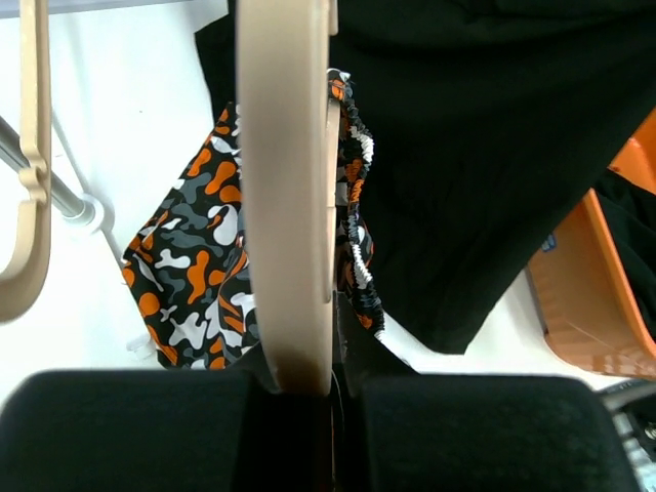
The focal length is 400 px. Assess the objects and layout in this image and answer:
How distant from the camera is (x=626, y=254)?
0.40m

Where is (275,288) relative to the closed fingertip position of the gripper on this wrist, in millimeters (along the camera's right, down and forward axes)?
(-6, -14, -91)

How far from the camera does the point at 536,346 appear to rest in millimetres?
510

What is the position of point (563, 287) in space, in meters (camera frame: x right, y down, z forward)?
(0.269, 0.044, 0.456)

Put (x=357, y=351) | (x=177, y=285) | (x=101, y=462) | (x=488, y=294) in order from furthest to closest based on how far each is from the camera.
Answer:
(x=177, y=285), (x=488, y=294), (x=357, y=351), (x=101, y=462)

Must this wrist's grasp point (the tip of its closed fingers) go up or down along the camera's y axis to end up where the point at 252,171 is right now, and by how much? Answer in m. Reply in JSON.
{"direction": "up", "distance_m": 0.030}

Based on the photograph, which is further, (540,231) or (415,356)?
(415,356)

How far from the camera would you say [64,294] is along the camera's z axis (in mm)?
460

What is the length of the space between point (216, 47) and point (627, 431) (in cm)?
73.9

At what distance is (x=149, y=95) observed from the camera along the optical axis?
1.807 feet

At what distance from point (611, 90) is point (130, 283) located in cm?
47.7

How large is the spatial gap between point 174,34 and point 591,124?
1.853ft

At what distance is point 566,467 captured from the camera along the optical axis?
29 millimetres

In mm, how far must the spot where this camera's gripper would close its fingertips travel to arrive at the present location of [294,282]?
92

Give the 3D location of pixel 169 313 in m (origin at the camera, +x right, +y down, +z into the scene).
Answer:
(-0.183, 0.073, 0.456)

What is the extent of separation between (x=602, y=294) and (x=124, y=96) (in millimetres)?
630

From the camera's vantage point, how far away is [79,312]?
0.46 metres

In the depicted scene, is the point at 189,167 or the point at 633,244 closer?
the point at 633,244

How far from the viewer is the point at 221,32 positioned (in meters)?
0.57

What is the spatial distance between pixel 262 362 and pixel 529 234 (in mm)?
314

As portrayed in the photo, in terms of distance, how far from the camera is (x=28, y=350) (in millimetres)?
439

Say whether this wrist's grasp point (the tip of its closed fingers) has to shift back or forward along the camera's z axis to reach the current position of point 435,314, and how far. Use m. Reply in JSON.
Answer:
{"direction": "forward", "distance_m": 0.308}

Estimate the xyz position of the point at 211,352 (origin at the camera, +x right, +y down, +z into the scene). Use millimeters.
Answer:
(-132, 115, 447)

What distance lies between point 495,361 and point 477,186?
0.821 feet

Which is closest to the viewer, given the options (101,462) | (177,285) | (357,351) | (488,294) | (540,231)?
(101,462)

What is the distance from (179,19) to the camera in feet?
1.95
